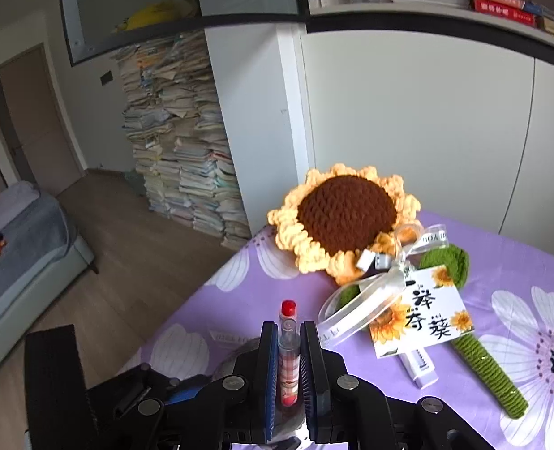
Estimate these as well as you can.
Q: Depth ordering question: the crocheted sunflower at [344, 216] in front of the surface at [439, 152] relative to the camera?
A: yes
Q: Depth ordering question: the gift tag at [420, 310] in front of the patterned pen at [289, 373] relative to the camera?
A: no
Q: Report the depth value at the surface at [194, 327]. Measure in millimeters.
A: 309 millimeters
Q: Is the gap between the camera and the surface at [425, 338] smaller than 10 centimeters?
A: no
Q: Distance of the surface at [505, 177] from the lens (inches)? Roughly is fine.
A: 18 inches
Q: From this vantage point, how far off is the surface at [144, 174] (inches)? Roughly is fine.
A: 59 inches
